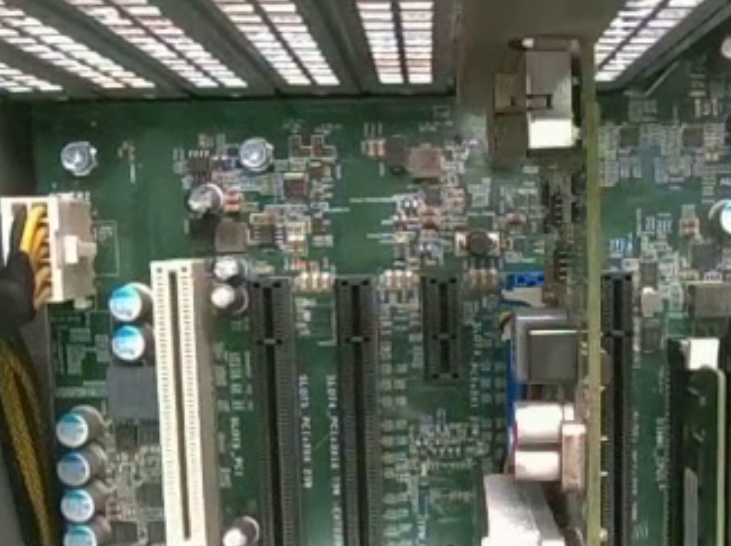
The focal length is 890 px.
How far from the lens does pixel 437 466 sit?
216 millimetres

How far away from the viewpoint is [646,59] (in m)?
0.18

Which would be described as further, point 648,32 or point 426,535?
point 426,535

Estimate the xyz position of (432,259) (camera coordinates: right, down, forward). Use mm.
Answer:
(17, -3, 215)

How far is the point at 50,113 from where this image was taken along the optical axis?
22.1cm

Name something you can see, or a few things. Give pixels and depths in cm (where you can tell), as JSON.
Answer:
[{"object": "motherboard", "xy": [428, 187], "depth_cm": 21.5}, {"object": "gpu", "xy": [545, 457]}]

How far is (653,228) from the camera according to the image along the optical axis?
0.21m

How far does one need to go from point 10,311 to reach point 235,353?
0.06 meters

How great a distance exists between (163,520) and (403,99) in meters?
0.12

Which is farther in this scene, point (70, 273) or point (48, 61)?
point (70, 273)

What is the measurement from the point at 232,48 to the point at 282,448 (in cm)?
9.8

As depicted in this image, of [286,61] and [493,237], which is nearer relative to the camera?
[286,61]

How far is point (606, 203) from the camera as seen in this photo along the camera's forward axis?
212 millimetres

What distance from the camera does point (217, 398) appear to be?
0.719ft

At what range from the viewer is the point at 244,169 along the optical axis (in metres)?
0.22

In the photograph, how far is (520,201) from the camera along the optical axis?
213mm

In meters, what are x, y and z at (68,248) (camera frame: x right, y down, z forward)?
(-0.064, -0.005, 0.203)

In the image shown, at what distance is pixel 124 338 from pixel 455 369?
78 millimetres
